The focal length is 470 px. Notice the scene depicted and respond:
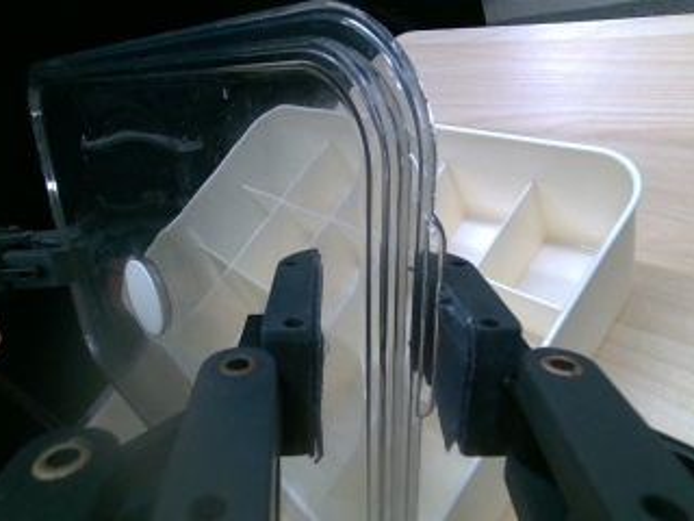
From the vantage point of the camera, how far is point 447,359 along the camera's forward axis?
8.8cm

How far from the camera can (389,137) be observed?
89 mm

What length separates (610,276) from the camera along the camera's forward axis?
0.667ft

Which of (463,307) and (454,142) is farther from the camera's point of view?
(454,142)

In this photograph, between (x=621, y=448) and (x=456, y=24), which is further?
(x=456, y=24)

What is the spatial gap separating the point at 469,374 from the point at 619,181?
17.3 cm

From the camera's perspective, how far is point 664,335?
23.0 cm

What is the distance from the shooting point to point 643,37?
33.6 centimetres

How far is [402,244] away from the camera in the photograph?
0.094 m

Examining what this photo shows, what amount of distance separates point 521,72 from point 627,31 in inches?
2.92

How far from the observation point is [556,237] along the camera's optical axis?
0.279 meters

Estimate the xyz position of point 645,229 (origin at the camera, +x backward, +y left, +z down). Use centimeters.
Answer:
(-26.2, -16.3, -1.7)

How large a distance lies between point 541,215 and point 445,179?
0.060m

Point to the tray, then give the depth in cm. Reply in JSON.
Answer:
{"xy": [564, 205], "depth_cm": 25.3}

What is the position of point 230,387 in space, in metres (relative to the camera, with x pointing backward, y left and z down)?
(-0.066, 0.016, 0.018)

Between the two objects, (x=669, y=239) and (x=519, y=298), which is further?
(x=669, y=239)

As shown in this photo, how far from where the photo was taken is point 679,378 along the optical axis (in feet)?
0.713

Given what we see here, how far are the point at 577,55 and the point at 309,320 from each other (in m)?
0.370
